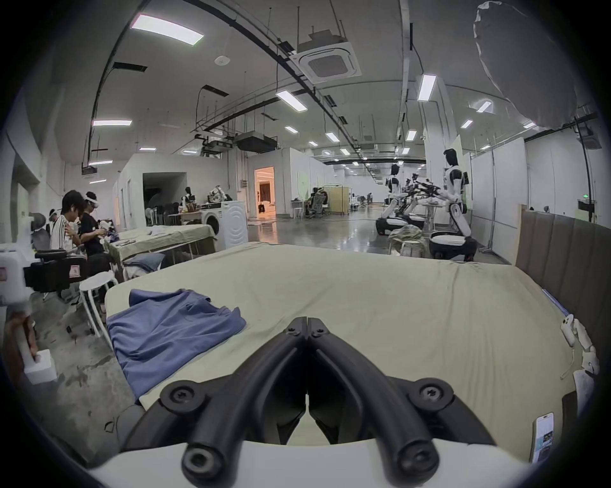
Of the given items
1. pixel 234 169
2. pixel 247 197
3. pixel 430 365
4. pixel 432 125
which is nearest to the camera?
pixel 430 365

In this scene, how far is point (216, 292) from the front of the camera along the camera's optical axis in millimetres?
610

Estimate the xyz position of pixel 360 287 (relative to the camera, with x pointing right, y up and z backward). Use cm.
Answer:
(20.1, -15.9, -63.5)

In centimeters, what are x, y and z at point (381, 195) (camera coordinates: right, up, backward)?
(328.5, 210.7, -722.3)

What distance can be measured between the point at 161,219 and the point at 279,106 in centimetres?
652.2

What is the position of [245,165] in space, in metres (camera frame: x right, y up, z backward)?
(-2.768, 3.680, -7.614)

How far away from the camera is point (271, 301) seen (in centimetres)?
55.5

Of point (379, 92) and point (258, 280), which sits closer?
point (258, 280)

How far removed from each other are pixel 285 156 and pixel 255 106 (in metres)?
3.031

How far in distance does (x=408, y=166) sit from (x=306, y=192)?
5.082 metres

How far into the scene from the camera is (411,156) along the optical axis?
7.129m

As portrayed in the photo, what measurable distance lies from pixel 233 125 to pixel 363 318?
28.086 ft

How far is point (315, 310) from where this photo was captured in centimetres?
50.4

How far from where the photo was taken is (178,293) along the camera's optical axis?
1.816ft

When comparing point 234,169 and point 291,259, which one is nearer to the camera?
point 291,259

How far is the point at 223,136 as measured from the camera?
19.088ft

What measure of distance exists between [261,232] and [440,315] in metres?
4.928

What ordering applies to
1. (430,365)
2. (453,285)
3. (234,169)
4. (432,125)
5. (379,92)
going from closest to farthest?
(430,365) < (453,285) < (432,125) < (379,92) < (234,169)

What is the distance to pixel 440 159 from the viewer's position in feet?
13.907

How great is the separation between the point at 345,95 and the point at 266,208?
604.0 cm

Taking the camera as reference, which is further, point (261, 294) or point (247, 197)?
point (247, 197)

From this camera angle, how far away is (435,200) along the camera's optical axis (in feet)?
9.965

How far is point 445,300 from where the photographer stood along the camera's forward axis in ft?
1.540
